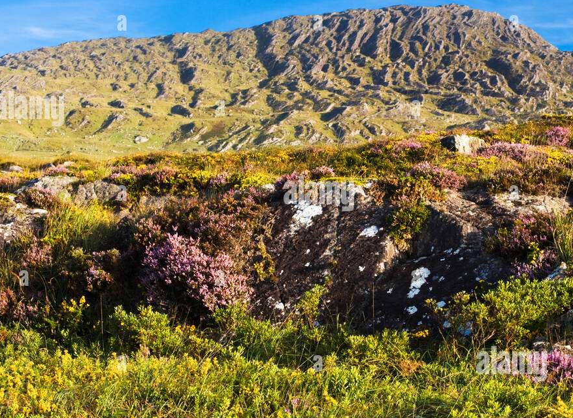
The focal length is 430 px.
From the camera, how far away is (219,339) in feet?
20.8

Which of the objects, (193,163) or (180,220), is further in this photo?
(193,163)

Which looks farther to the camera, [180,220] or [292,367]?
[180,220]

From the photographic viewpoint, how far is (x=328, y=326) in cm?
629

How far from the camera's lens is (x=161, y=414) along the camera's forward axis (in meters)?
4.10

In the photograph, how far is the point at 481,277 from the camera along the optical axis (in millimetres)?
6330

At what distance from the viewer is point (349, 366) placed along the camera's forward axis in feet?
16.7

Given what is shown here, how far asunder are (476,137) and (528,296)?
36.4 ft

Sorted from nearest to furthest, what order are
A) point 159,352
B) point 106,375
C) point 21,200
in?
point 106,375 → point 159,352 → point 21,200

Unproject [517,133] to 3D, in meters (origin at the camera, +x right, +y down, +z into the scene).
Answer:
(9.16, -3.00, 16.35)

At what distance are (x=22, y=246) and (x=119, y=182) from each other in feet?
14.7

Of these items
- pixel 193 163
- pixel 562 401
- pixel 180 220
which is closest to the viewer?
pixel 562 401

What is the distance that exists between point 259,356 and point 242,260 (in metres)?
2.34

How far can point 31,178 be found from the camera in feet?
47.4

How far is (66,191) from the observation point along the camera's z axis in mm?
13006

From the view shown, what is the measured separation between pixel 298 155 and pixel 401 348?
1294cm

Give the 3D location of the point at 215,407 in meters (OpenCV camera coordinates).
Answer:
(-0.70, 1.99, 4.27)

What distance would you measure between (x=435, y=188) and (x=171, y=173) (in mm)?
7472

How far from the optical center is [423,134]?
1680 centimetres

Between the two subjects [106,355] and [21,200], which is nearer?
[106,355]

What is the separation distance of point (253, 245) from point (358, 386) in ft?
13.8

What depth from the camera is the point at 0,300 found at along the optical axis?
764 cm

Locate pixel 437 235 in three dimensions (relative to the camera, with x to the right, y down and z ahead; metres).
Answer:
(2.70, 0.48, 7.43)
